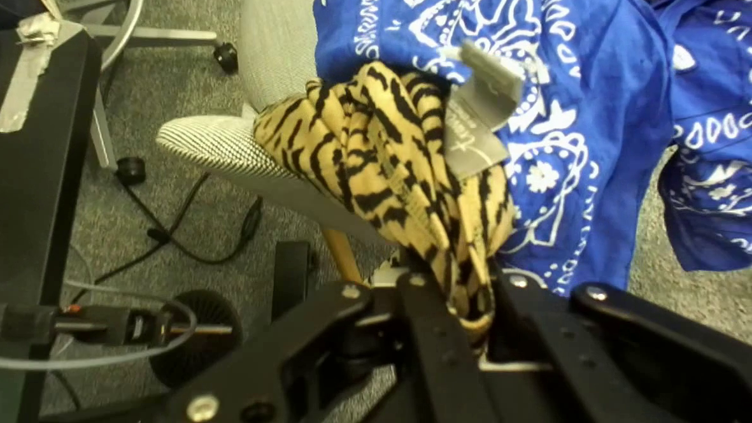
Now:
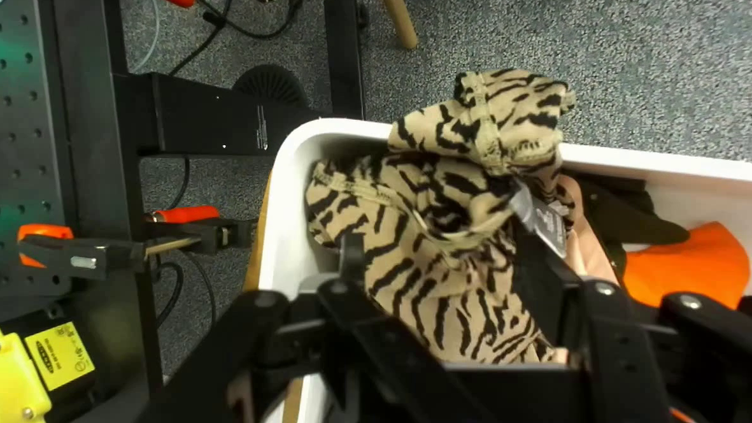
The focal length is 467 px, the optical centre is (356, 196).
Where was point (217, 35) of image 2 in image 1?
[158, 250]
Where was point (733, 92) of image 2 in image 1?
hidden
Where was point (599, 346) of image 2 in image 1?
on the gripper
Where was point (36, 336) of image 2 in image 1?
out of view
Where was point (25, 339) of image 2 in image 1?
out of view
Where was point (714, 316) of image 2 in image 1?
on the gripper
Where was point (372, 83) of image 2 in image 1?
hidden
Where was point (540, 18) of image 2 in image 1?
hidden
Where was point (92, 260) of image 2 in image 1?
out of view
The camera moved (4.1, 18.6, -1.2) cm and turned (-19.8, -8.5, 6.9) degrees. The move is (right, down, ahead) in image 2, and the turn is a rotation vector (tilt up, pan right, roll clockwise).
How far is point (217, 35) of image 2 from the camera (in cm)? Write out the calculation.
Same point in image 1: (158, 250)
Lens distortion: small
Without the rotation = (158, 250) rotated by (19.8, 8.5, -6.9) degrees = (232, 107)
Disparity in y = 107 − 35 = 72 px
Pixels from centre = 107 − 196 = -89 px
Depth = (focal length × move down − pixels from centre × move ahead) / disparity = (467 × 18.6 − (-89) × (-1.2)) / 72 = (8686.2 − 106.8) / 72 = 8579.4 / 72 = 119.2 cm
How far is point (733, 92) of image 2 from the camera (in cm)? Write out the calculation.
Same point in image 1: hidden, so can't triangulate
Depth ≈ 84.1 cm
